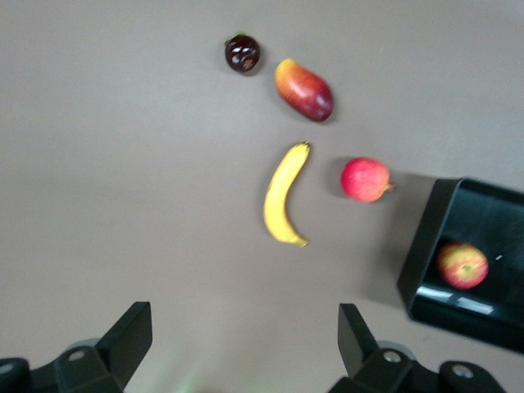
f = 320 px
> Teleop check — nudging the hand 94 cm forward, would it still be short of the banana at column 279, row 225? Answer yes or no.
No.
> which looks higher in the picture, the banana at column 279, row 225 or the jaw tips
The banana at column 279, row 225.
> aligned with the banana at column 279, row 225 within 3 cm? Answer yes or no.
No.
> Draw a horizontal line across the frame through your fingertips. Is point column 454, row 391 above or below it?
Below.
